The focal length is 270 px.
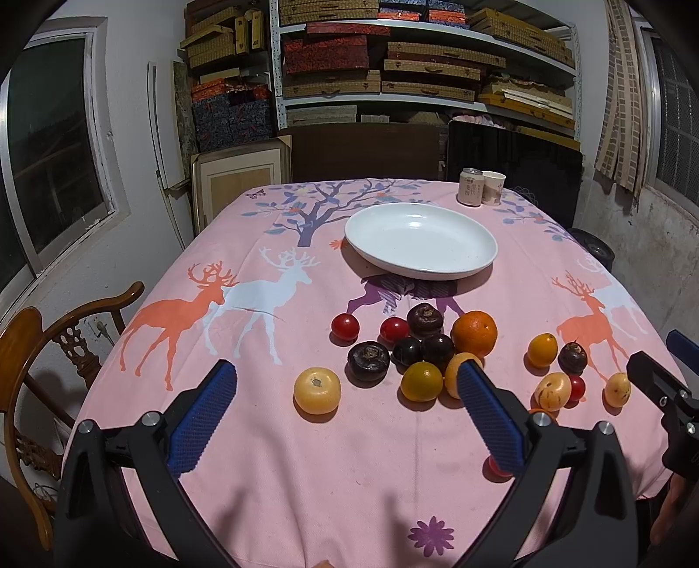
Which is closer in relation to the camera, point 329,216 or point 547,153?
point 329,216

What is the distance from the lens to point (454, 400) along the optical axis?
0.737 ft

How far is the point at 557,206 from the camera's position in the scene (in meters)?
1.29

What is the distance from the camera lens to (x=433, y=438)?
197mm

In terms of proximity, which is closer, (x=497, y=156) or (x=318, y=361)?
(x=318, y=361)

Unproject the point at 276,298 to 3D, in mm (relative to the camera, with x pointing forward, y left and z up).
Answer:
(351, 92, -14)

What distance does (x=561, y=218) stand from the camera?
1324mm

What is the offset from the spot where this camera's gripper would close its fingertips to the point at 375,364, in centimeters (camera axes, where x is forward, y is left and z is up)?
(11.5, -2.9, -3.7)

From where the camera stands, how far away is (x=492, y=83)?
1.07m

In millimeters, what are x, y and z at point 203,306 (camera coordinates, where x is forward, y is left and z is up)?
(334, 196, -26)

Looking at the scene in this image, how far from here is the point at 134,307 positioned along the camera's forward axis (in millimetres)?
1030

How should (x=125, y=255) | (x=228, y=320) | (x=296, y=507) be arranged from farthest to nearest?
(x=125, y=255) → (x=228, y=320) → (x=296, y=507)

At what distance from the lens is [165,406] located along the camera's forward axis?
210 mm

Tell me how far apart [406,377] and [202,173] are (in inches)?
65.49

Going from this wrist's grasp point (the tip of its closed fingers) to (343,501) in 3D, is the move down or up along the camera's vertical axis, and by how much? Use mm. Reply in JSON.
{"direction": "down", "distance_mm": 126}

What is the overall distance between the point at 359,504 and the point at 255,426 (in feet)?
0.37

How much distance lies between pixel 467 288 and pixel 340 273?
18.8 cm

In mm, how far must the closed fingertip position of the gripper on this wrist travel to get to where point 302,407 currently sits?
113

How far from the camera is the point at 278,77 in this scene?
3.665 feet

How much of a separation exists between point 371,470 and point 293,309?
0.705ft

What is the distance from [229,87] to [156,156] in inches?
25.67

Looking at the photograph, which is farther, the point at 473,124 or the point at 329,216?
the point at 473,124

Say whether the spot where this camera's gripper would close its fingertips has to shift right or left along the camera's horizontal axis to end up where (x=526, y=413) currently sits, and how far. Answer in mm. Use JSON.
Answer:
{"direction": "right", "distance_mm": 59}

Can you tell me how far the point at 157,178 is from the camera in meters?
1.15

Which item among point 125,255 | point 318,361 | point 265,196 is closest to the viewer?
point 318,361

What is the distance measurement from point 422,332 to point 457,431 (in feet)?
0.39

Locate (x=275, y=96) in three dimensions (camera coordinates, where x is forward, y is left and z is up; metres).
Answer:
(1.198, 0.393, 1.079)
